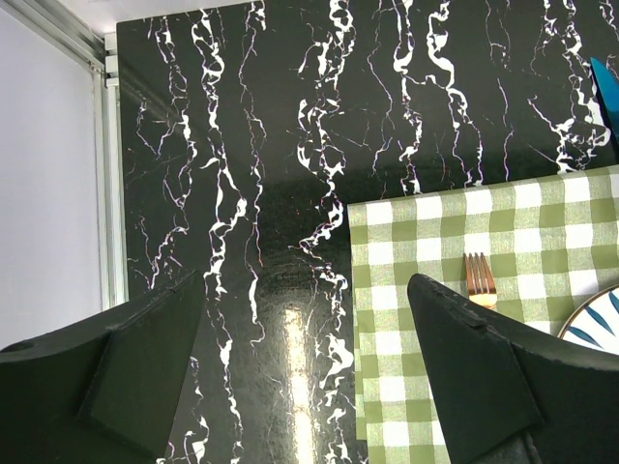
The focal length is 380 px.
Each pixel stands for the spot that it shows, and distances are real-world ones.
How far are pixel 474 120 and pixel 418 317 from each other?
0.334 meters

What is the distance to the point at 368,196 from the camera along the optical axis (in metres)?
0.412

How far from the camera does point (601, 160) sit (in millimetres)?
389

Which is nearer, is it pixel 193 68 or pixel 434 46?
pixel 434 46

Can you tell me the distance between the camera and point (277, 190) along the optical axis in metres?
0.423

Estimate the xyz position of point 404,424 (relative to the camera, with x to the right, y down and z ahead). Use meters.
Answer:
(0.098, 0.197, 0.390)

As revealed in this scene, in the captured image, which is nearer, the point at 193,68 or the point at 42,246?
the point at 42,246

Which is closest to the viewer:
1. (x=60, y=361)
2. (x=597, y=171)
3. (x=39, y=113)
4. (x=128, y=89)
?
(x=60, y=361)

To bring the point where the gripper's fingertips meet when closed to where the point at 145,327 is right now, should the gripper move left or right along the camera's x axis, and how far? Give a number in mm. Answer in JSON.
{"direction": "left", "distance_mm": 41}

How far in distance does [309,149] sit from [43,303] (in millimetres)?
327

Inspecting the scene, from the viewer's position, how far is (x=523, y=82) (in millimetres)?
403

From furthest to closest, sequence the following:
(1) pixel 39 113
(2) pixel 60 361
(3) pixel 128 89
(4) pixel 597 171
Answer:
(3) pixel 128 89, (1) pixel 39 113, (4) pixel 597 171, (2) pixel 60 361

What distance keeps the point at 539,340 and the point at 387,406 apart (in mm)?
346

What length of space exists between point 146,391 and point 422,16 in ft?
1.516

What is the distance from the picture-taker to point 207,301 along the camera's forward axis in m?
0.422

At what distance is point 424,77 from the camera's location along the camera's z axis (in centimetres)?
41.5

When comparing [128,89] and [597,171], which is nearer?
[597,171]

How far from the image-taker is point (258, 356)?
0.412 m

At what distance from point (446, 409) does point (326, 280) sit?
298 millimetres

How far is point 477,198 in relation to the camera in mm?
378

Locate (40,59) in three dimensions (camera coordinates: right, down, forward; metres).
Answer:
(-0.298, -0.194, 0.411)

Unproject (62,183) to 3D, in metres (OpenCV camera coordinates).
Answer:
(-0.287, -0.061, 0.431)

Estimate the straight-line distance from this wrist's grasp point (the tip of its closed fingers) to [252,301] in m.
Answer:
0.280

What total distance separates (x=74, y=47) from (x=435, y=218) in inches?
18.41

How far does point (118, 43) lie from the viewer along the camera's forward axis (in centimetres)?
45.7

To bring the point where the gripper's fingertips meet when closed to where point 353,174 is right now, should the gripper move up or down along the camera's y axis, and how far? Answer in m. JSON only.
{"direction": "up", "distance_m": 0.087}

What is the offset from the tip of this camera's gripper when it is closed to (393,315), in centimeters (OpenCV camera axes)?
(8.9, 6.5, 24.8)
